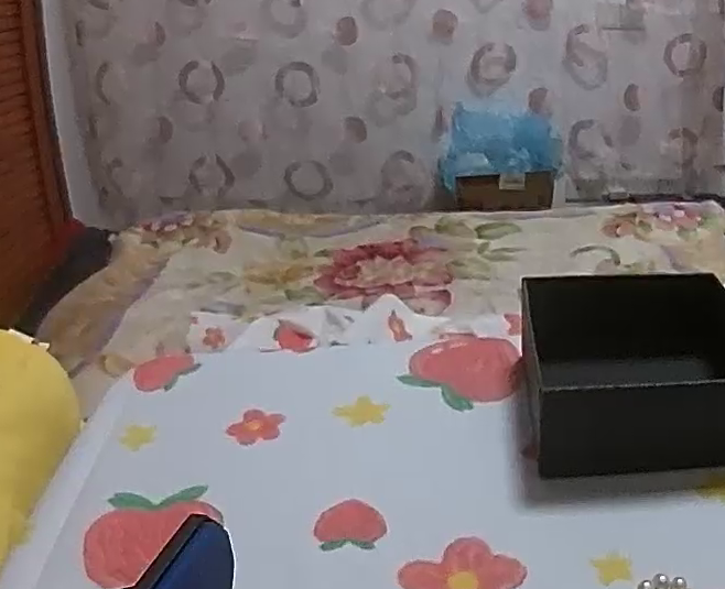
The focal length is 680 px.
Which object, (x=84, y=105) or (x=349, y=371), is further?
(x=84, y=105)

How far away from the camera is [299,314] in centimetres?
108.5

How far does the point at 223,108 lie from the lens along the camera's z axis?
2.15 metres

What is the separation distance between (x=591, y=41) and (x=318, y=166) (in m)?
0.97

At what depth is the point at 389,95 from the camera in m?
2.11

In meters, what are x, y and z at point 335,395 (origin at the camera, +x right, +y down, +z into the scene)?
(-0.018, 0.063, 0.422)

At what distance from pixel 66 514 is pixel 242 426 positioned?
0.399 ft

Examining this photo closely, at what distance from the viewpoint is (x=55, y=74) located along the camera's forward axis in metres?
2.05

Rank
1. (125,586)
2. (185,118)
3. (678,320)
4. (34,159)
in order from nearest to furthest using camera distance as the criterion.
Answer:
1. (125,586)
2. (678,320)
3. (34,159)
4. (185,118)

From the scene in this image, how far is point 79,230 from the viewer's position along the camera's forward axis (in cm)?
137.7

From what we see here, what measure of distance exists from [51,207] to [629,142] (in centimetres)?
174.6

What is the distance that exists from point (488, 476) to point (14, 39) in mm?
1204

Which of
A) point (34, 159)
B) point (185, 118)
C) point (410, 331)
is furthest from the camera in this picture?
point (185, 118)

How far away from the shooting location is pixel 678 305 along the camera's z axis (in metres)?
0.40

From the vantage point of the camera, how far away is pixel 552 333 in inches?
16.36

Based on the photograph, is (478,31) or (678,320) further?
(478,31)

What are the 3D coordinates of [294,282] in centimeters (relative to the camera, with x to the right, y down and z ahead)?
(-12.9, -2.3, 128.5)

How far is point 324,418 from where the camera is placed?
0.40 meters

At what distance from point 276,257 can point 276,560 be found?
43.97 inches

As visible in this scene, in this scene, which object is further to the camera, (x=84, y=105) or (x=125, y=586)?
(x=84, y=105)

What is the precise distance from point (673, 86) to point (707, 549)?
2085 mm

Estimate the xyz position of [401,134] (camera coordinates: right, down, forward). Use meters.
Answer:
(0.116, -0.518, 2.165)

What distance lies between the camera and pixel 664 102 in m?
2.01
